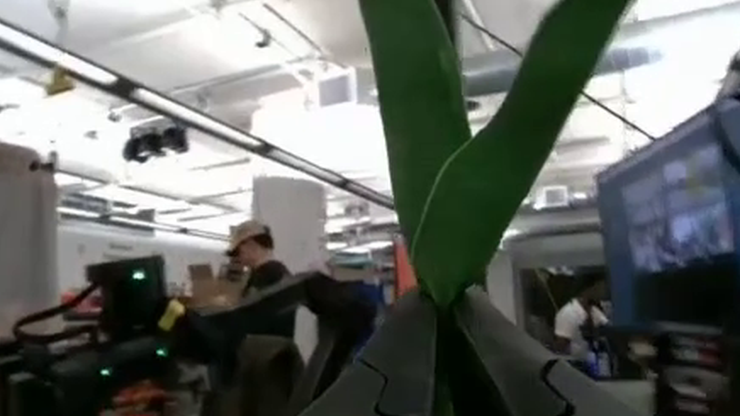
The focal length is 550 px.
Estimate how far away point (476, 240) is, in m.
0.105
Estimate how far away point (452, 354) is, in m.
0.090
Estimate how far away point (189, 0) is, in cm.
317.8
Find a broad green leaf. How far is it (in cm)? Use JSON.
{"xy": [416, 61], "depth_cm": 11.3}
